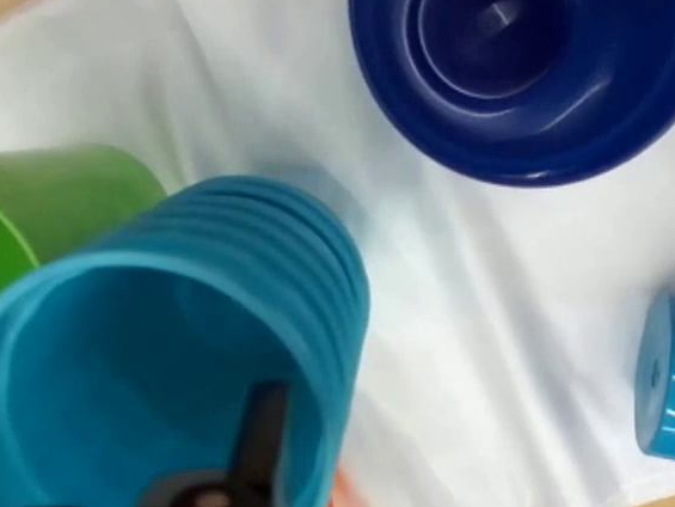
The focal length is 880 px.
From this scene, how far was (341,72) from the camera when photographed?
36.4 cm

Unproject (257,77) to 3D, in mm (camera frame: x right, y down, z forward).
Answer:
(-32, -72, 368)

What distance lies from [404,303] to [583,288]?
7.8cm

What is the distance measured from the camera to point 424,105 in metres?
0.230

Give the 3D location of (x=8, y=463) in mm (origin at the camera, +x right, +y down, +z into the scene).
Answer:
(-75, 48, 202)

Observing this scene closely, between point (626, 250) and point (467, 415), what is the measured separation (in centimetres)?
10.2

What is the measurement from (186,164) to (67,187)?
92 millimetres

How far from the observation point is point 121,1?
1.200 ft

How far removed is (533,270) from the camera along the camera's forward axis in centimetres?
37.8

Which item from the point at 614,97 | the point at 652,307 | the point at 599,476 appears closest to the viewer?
the point at 614,97

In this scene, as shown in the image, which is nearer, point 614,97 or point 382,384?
point 614,97

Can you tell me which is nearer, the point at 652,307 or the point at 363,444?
the point at 652,307

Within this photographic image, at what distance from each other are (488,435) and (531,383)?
0.032m

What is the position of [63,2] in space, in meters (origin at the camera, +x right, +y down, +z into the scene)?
(-0.110, -0.100, 0.368)

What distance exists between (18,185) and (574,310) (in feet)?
0.765

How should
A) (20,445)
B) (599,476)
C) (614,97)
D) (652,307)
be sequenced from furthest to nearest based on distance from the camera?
(599,476) > (652,307) > (614,97) > (20,445)

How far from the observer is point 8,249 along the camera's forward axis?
34.2 centimetres

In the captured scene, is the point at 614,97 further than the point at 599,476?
No

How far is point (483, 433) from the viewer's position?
39.4 centimetres

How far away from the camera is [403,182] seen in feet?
1.223

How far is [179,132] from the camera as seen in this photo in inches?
14.85

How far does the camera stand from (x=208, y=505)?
11.0 centimetres

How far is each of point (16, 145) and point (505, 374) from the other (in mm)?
235
